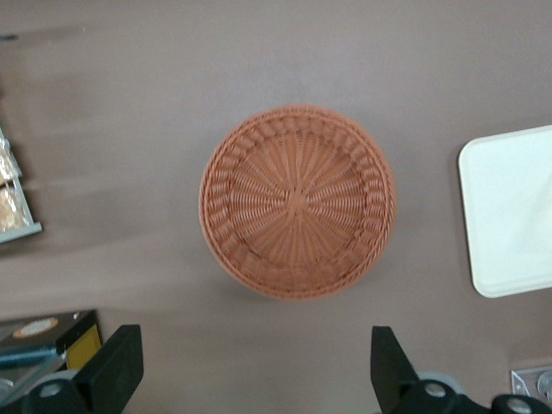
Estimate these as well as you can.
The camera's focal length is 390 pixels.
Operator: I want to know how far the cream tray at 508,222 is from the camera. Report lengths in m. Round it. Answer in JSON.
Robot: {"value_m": 0.63}
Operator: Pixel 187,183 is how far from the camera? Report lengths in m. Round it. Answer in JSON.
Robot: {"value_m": 0.64}
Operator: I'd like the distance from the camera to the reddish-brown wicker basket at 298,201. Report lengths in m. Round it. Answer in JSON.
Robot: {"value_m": 0.62}
